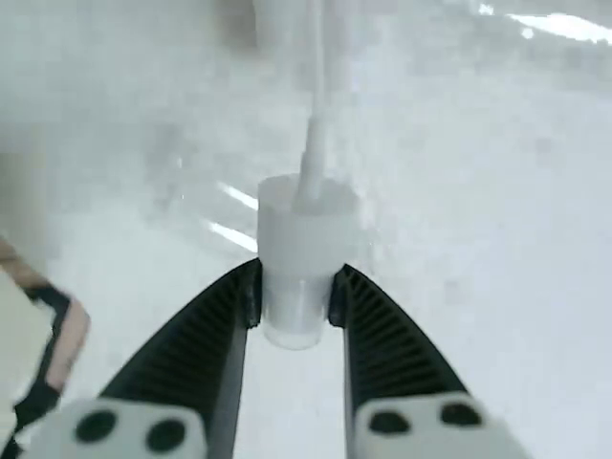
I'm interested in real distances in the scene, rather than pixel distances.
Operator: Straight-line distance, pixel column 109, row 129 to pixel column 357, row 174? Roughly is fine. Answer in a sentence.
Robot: Going straight from pixel column 109, row 129 to pixel column 357, row 174 covers 111 mm.
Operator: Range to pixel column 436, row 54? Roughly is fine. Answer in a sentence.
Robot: Pixel column 436, row 54 appears at a camera distance of 191 mm.
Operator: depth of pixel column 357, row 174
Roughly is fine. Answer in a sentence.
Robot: Relative to the camera, pixel column 357, row 174 sits at a depth of 208 mm.
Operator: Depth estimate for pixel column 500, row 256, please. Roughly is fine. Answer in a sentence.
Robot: In camera coordinates, pixel column 500, row 256 has a depth of 240 mm.
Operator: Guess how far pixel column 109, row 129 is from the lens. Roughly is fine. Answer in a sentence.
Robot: The image puts pixel column 109, row 129 at a depth of 183 mm.
